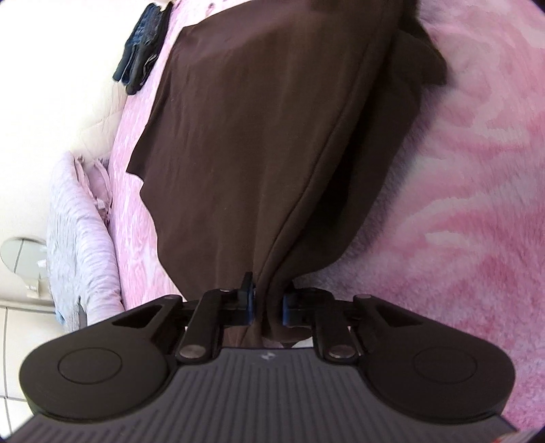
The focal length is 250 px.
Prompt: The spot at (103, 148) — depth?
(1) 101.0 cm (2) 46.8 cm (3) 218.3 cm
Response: (1)

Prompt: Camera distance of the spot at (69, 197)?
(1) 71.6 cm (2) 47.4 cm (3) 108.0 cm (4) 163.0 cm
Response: (1)

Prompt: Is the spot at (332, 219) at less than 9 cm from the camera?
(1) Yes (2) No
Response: (2)

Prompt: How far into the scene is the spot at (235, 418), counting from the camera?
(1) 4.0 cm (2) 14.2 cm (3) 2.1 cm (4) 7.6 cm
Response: (1)

